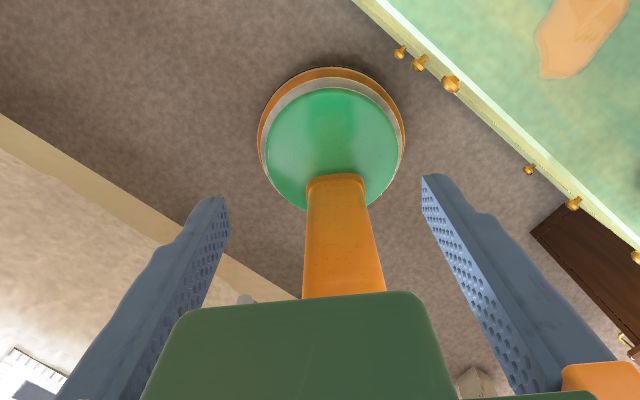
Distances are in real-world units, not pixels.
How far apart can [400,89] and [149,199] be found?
0.87 meters

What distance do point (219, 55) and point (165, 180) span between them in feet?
1.43

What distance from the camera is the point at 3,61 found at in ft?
3.74

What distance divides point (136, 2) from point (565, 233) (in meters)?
1.41

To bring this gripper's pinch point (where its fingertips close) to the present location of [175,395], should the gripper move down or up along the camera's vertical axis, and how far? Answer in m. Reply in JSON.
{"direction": "down", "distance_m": 0.017}

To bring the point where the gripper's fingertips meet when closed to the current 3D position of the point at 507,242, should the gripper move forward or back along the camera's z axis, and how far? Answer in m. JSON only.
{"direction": "back", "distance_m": 0.057}

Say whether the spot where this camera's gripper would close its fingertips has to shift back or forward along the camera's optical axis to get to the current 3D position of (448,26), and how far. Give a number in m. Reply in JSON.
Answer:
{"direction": "forward", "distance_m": 0.247}

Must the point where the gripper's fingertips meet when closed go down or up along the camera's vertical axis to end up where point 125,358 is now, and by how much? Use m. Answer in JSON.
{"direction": "down", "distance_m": 0.034}

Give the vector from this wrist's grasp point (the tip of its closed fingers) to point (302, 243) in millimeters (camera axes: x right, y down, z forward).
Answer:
(-62, 149, 1228)

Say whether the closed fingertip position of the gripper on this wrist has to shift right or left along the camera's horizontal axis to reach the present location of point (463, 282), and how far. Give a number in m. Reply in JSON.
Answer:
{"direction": "right", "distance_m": 0.041}

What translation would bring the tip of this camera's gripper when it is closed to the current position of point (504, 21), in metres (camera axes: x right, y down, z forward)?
(0.188, -0.185, 0.245)

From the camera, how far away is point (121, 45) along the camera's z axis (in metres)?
1.12

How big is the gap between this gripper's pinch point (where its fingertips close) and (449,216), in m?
0.06

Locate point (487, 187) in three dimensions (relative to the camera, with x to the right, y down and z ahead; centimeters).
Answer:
(54.3, -4.1, 130.5)

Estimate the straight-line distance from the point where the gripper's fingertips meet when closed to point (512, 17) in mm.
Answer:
364

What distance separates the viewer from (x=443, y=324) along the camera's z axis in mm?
1551

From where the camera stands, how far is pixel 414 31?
16.55 inches

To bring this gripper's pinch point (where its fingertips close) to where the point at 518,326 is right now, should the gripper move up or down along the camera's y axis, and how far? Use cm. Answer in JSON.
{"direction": "down", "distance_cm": 2.5}

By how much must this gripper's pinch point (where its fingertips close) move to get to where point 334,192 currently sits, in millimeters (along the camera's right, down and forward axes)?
(34, -20, 810)

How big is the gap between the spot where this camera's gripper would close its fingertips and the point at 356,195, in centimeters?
79.6
